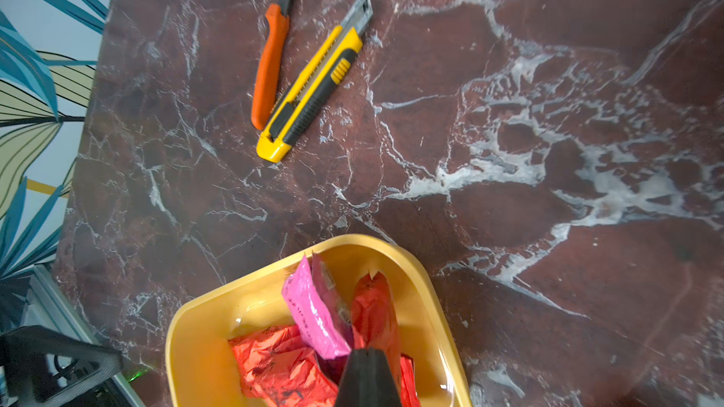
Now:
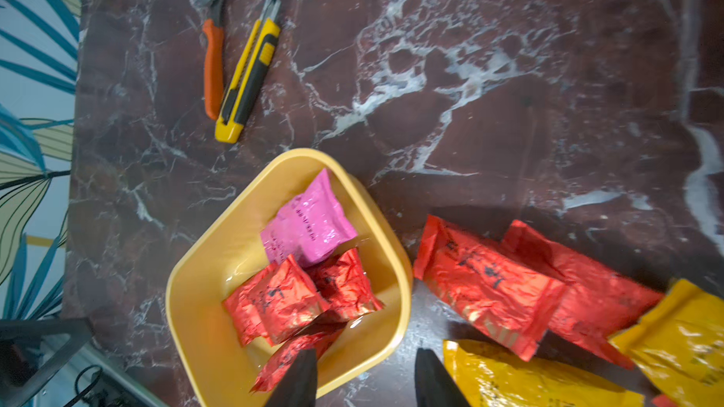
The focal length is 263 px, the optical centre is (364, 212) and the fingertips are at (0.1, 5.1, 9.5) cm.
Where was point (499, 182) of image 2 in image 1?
[612, 338]
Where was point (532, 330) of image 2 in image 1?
out of view
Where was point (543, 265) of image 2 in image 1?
out of view
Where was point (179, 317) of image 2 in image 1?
[177, 357]
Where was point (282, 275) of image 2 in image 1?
[305, 372]
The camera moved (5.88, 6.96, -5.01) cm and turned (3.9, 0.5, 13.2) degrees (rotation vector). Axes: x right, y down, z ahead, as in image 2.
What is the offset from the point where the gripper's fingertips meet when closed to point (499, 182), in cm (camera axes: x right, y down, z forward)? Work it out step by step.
In image 1: (612, 338)
Lens distortion: small
Corrected for the turn = (612, 338) rotated by (-3.9, -0.5, -13.2) degrees = (639, 297)
Shift in x = 639 - 499 = 140 px
Pixels from centre = 639 - 364 = 275 px
Depth = (focal length * move right - pixels from centre * move ahead) / shift = (263 * 5.88 - 275 * (-5.01)) / 140 = (1546.44 - (-1377.75)) / 140 = 2924.19 / 140 = 20.9 cm
Right of the camera = (x - centre x) * depth / focal length = (499 - 364) * 20.9 / 263 = 10.7 cm
Down from the camera = (y - centre y) * depth / focal length = (182 - 212) * 20.9 / 263 = -2.4 cm
Offset = (right, down, depth) - fingertips = (10.7, -2.4, 20.9) - (0.1, 5.1, 9.5) = (10.6, -7.5, 11.4) cm
Between the fingers? no
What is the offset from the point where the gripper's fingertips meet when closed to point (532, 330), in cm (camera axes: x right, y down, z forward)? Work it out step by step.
In image 1: out of view, so can't triangulate
Depth: about 16.6 cm
Right of the camera: about 10.7 cm
Down from the camera: about 7.0 cm
Offset = (right, down, depth) - fingertips = (10.7, 7.0, 16.6) - (0.1, 5.1, 9.5) = (10.6, 1.9, 7.1) cm
Between the fingers? no
